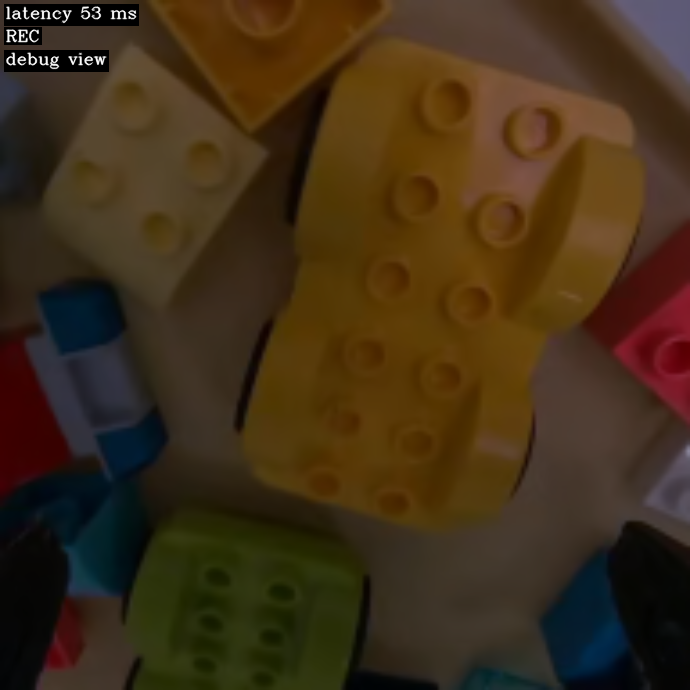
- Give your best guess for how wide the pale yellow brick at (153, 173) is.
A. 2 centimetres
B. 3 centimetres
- B. 3 centimetres
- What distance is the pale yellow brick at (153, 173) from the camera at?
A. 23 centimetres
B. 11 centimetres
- B. 11 centimetres
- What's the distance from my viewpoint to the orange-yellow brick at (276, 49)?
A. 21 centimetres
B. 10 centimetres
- B. 10 centimetres
